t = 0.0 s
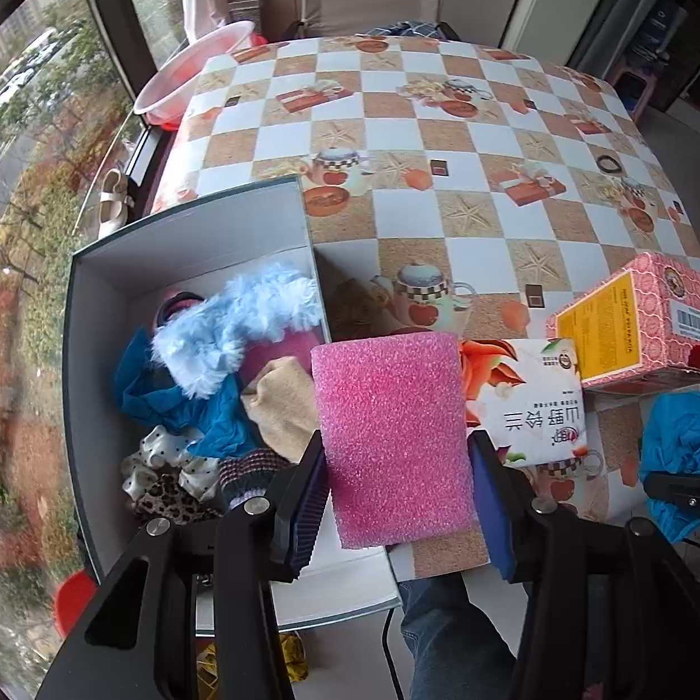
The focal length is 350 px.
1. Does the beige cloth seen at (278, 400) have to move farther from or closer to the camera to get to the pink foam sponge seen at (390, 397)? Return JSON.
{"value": "closer"}
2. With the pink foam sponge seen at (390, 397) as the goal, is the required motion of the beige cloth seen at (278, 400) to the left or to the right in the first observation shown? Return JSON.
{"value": "right"}
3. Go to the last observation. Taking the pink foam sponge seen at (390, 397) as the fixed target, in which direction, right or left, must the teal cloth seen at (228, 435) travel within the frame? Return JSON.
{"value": "right"}
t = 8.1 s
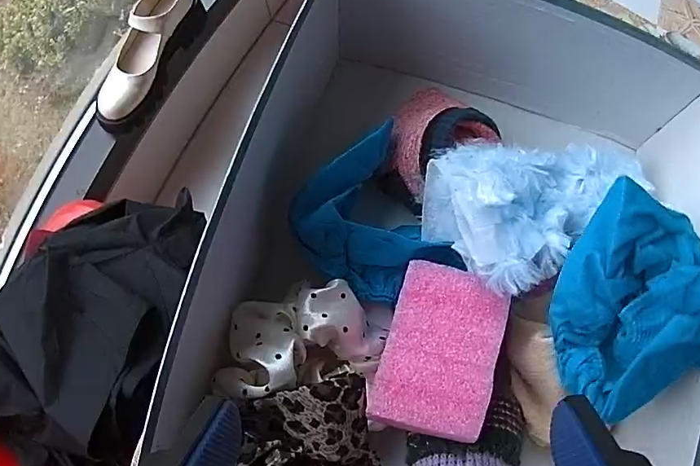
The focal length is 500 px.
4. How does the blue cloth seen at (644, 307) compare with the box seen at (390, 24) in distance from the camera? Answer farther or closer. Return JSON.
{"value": "closer"}
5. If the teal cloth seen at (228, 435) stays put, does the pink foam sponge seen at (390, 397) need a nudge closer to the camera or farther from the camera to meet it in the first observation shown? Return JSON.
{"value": "farther"}
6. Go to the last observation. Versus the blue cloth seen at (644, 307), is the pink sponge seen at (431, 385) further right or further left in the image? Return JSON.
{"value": "left"}
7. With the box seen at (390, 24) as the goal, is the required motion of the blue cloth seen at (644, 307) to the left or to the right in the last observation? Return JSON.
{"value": "left"}
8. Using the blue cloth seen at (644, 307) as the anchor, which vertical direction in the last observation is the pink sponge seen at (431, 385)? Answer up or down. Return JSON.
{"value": "down"}
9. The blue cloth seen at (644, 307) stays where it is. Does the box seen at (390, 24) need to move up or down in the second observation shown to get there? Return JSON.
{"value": "down"}
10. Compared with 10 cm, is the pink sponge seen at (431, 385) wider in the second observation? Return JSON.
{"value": false}
